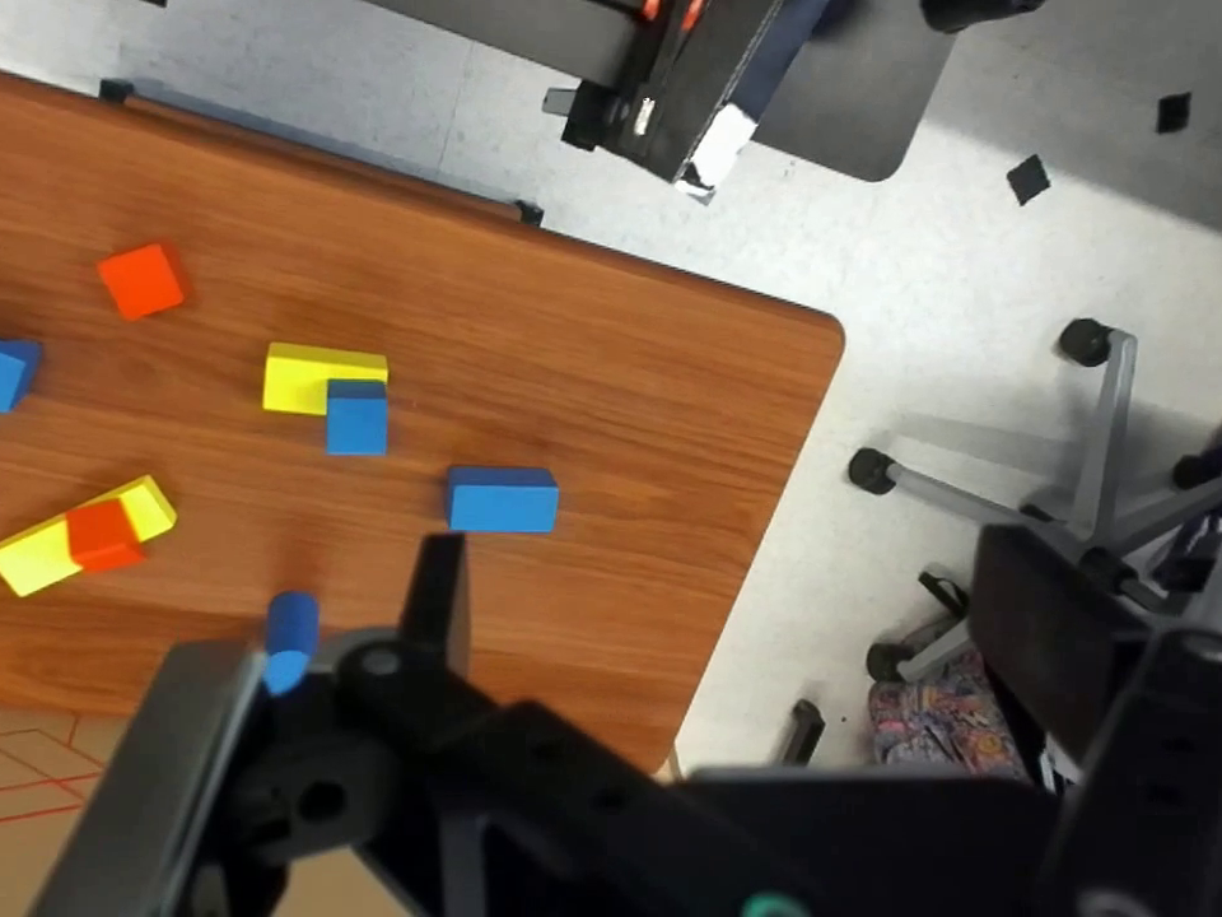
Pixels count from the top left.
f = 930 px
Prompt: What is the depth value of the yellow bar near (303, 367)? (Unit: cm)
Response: It's about 45.9 cm away.

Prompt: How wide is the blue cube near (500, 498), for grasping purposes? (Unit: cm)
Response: 3.6 cm or so.

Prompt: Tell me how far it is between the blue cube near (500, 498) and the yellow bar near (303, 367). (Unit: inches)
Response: It comes to 5.0 in.

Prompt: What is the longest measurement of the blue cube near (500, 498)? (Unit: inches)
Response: I'd guess 2.4 in.

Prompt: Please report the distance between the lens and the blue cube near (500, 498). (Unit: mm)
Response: 514 mm, roughly.

